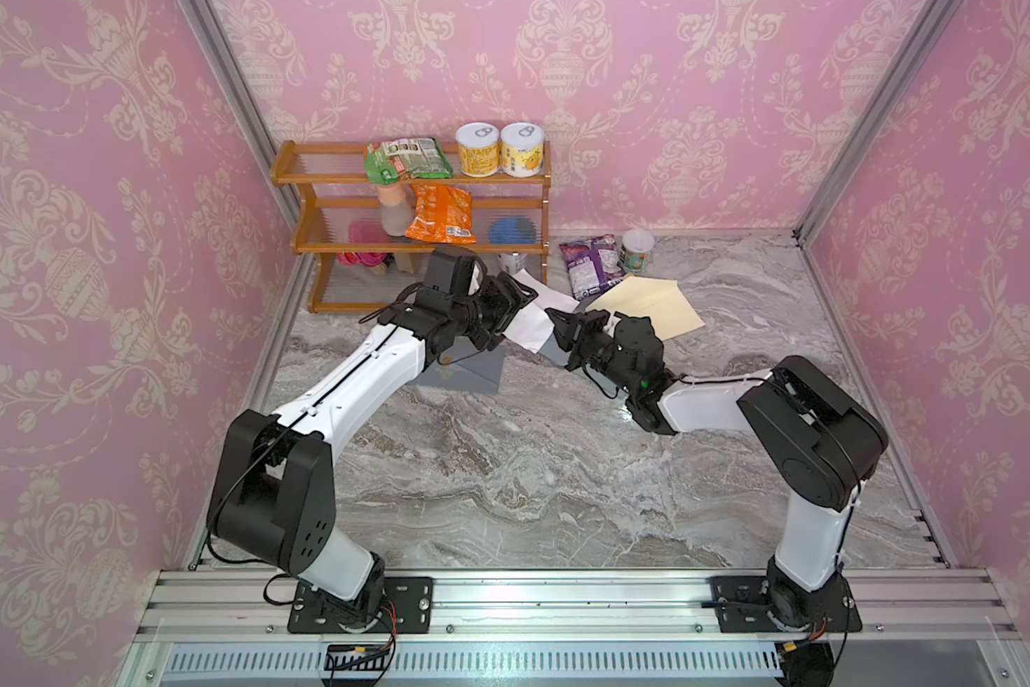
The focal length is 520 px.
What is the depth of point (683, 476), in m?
0.874
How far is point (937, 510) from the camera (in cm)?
87.9
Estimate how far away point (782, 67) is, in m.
0.941
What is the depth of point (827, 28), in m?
0.885
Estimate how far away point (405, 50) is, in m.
0.921
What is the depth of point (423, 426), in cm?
93.4
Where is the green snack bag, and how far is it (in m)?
(391, 161), 0.885 m
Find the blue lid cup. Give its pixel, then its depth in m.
(509, 231), 1.080 m
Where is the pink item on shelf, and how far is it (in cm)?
(361, 231), 104.9 cm
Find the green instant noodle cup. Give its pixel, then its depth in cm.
(637, 244), 111.6 cm
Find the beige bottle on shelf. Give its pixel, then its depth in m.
(395, 212), 0.978 m
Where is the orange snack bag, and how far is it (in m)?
(442, 214), 1.004 m
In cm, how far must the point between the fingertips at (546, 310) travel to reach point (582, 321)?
10.5
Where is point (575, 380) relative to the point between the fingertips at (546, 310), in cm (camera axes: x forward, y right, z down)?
9.3, 5.8, 13.8
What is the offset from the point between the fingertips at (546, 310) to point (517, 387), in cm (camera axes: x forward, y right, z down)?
8.5, -5.1, 14.9
